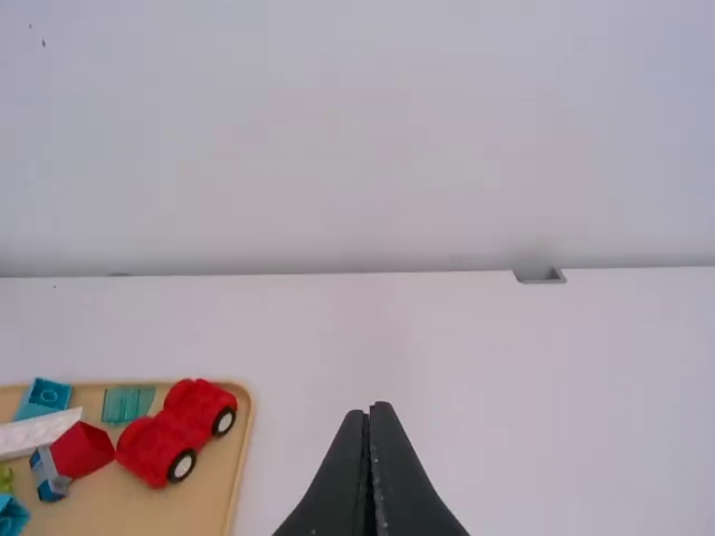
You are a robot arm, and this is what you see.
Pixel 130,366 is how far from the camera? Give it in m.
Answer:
I'd estimate 0.458 m.
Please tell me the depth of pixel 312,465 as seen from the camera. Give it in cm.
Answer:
Looks like 37.3 cm.
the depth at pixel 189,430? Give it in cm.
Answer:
Maybe 37.0 cm.
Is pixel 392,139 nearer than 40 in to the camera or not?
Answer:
Yes
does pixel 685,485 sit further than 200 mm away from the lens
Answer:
Yes
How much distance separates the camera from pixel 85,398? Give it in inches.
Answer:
16.4 in from the camera.
